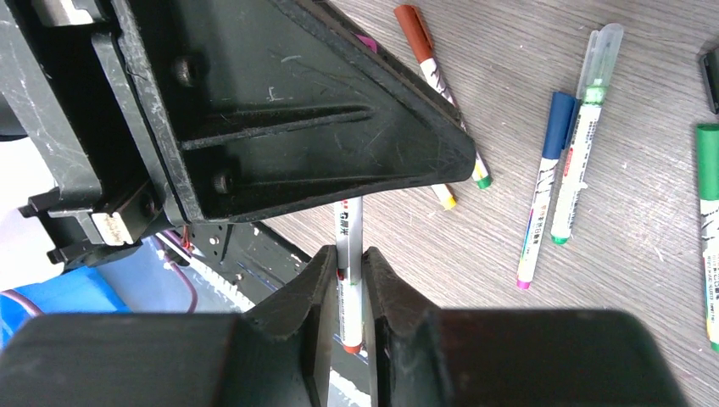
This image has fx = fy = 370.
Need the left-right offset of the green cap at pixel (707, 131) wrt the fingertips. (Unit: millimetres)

right by 192 mm

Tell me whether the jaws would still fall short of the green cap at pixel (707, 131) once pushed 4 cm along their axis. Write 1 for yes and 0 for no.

1

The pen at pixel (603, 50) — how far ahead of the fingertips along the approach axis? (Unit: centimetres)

approximately 12.1 cm

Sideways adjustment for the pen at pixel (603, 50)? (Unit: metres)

right by 0.146 m

